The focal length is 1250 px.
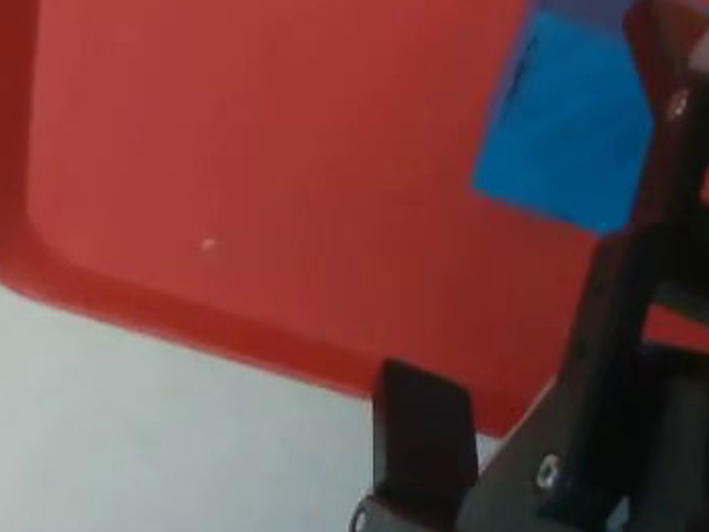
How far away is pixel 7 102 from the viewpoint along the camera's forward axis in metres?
0.38

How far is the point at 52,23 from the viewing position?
37.5 cm

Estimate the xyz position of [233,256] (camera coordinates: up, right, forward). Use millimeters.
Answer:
(3, -39, 403)

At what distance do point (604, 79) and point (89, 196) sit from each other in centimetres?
17.8

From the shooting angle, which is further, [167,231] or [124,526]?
[124,526]

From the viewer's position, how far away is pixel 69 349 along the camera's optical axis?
17.24 inches

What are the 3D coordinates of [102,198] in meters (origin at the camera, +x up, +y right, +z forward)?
(0.021, -0.080, 0.402)

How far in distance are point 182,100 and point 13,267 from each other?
0.08 m

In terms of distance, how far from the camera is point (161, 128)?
386 millimetres

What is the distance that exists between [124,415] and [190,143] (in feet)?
0.38

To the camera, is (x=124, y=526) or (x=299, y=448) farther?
(x=124, y=526)

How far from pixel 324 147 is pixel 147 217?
0.06 m

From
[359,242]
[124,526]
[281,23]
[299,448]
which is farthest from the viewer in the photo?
[124,526]

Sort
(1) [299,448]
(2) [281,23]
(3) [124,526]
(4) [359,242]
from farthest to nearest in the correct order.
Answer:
(3) [124,526] > (1) [299,448] > (4) [359,242] > (2) [281,23]

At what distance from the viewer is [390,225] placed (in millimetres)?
388

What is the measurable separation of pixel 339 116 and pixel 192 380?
0.12 metres

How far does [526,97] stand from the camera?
0.30 m

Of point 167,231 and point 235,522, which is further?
point 235,522

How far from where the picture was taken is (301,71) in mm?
369

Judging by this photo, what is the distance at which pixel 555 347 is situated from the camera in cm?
39.7

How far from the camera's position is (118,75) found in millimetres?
380

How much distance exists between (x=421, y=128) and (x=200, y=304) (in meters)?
0.10

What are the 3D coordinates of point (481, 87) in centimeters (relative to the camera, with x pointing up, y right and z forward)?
(5.0, 3.6, 36.2)
